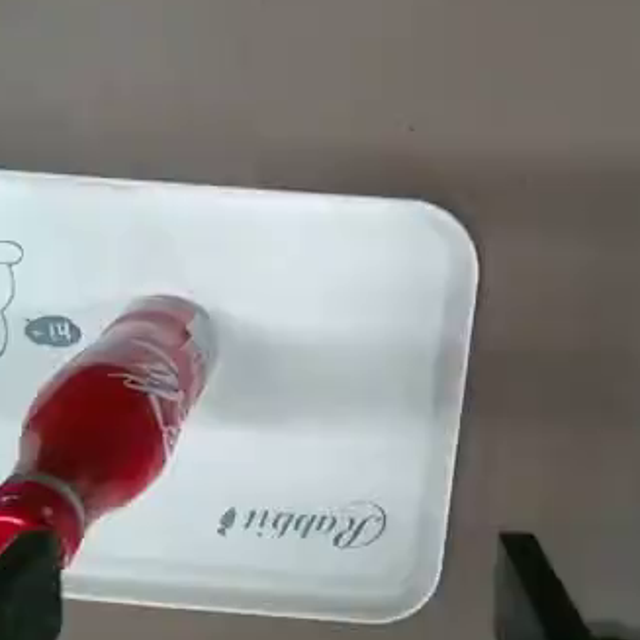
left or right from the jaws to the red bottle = Left
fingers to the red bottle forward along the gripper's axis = 9.0 cm
